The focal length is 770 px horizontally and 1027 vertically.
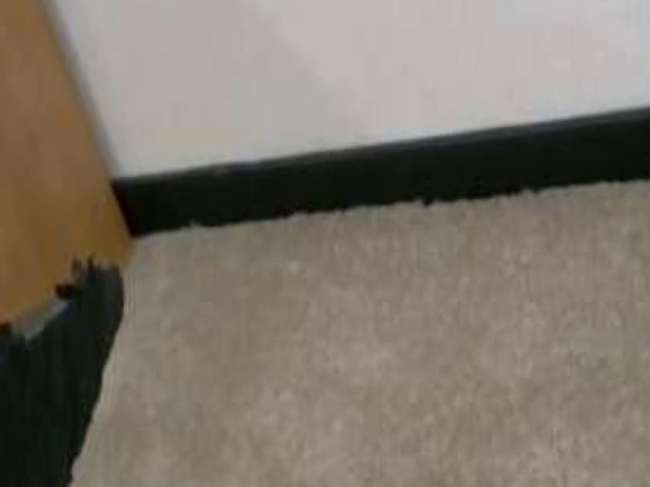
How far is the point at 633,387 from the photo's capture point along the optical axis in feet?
1.628

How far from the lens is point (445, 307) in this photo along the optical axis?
1.984 feet

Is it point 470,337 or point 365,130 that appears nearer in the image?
point 470,337

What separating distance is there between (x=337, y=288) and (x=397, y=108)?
0.130 m

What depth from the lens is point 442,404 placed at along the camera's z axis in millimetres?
540

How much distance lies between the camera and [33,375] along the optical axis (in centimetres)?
9.5

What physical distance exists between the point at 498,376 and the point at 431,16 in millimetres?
229

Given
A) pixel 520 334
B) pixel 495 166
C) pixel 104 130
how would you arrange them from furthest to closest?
1. pixel 104 130
2. pixel 495 166
3. pixel 520 334

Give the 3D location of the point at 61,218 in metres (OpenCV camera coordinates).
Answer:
(-0.234, -0.016, 0.706)

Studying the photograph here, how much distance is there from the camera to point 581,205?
633 mm

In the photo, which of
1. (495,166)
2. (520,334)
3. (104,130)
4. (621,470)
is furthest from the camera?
(104,130)

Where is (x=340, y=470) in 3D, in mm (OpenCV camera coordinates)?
(12, 120, 529)

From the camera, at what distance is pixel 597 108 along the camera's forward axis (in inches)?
24.48

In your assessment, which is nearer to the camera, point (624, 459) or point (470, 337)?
point (624, 459)

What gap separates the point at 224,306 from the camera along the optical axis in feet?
2.266

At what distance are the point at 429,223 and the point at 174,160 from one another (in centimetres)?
26.1

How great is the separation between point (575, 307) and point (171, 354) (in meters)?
0.340

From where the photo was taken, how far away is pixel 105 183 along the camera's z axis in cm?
76.9

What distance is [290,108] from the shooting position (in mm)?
703

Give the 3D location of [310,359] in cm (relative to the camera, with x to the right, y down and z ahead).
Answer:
(-1.0, 7.0, 61.1)

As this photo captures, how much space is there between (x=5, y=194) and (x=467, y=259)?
15.11 inches

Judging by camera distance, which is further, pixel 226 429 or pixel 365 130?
pixel 365 130

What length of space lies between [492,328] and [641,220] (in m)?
0.145
